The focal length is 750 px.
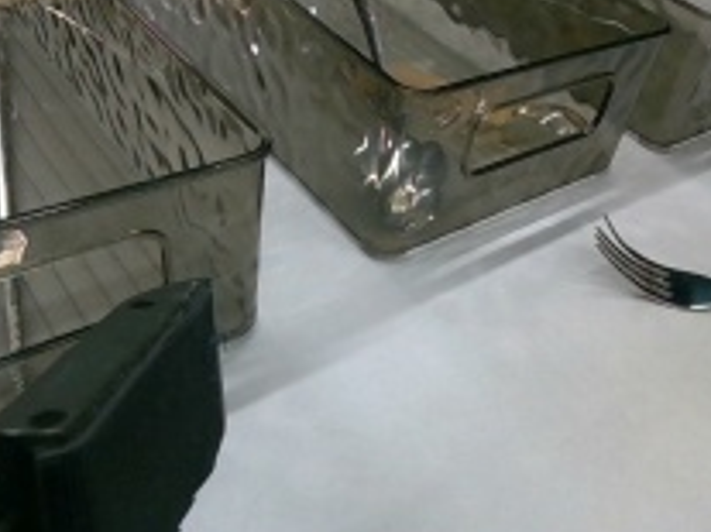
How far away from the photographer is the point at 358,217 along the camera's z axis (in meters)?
0.29

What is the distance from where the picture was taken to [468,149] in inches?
10.95

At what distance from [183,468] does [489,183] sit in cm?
23.6

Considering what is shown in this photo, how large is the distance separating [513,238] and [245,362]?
12.9 centimetres

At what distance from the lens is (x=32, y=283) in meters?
0.27

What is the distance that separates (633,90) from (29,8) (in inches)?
11.24

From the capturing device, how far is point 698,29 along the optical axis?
1.107ft

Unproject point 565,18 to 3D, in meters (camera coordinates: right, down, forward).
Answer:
(0.104, -0.123, 0.360)

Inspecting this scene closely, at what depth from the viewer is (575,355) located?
26.9 centimetres

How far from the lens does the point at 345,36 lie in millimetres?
431

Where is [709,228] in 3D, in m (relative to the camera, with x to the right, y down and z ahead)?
(0.168, -0.018, 0.338)

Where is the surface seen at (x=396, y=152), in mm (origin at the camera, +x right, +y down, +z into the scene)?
(15, -39, 260)

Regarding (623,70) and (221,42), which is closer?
(623,70)

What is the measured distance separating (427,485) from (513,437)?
35mm

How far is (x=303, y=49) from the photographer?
285 mm

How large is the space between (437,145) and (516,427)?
102 millimetres

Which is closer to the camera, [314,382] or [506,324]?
[314,382]

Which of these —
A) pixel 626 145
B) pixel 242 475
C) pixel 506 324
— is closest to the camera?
pixel 242 475

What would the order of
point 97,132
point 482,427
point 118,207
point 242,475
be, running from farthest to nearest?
point 97,132, point 482,427, point 242,475, point 118,207

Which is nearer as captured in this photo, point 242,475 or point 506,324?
point 242,475

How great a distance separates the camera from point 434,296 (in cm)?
28.5

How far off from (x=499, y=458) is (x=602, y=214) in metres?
0.15

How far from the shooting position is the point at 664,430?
0.25m
